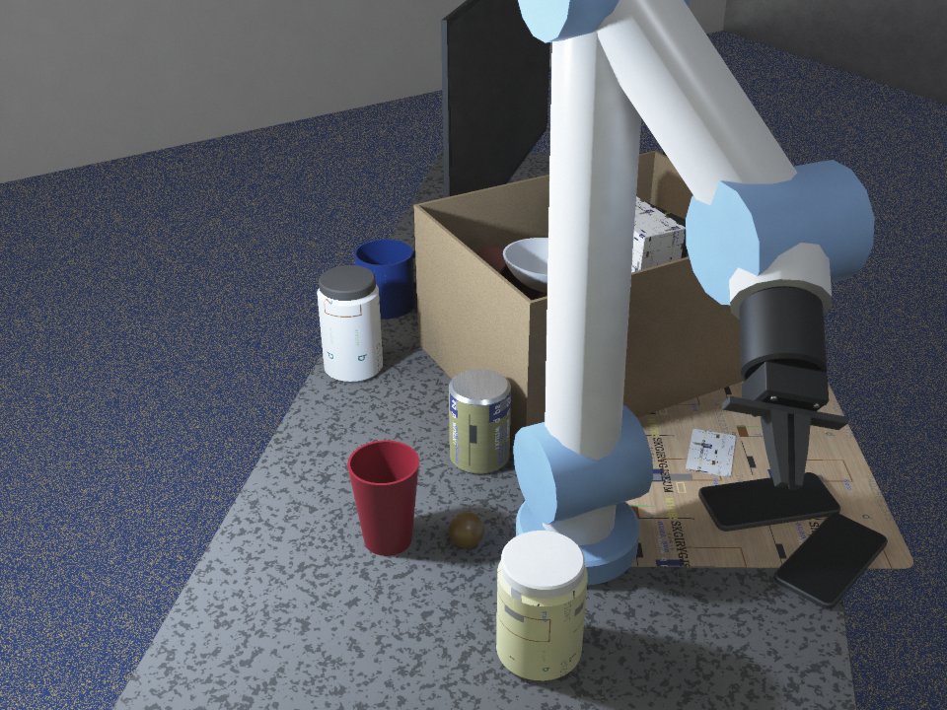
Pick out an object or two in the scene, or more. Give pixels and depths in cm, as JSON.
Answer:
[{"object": "phone", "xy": [766, 503], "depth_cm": 121.9}, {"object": "mug", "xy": [390, 276], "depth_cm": 155.0}]

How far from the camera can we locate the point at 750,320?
820mm

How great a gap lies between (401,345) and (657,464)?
430 mm

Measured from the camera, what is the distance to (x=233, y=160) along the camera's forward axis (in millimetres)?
3730

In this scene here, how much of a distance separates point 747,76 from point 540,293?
3.453 metres

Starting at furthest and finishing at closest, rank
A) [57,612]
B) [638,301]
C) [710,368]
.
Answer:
[57,612] > [710,368] > [638,301]

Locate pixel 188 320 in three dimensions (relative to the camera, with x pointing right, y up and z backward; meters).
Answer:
(-0.757, 0.090, -2.799)

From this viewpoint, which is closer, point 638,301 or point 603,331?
point 603,331

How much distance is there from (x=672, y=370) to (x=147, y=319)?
6.013 ft

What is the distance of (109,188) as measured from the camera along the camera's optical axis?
138.69 inches

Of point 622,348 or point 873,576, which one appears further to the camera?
point 873,576

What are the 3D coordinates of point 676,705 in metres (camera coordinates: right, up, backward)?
(0.191, -0.330, -0.991)

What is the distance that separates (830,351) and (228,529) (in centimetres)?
189.9

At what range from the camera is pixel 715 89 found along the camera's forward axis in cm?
83.0

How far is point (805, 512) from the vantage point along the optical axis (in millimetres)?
1206

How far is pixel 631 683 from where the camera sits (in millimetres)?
1012

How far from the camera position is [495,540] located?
118.0 cm

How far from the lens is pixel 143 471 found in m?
2.268
